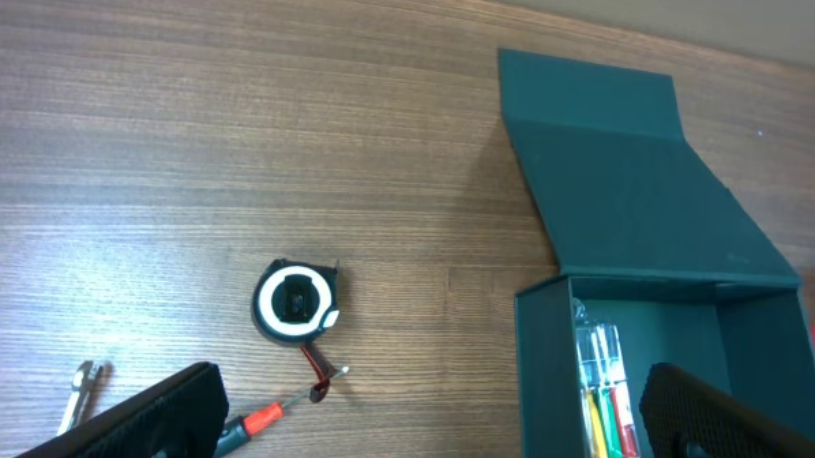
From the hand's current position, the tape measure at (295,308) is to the left.
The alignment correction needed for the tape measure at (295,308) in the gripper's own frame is 9.1 centimeters left and 10.0 centimeters down.
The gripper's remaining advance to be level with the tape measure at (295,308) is 16.2 centimeters.
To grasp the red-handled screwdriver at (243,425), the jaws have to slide left.
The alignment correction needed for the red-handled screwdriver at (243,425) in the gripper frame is 12.1 centimeters left and 16.1 centimeters down.
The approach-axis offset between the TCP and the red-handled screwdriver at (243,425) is 12.2 centimeters.
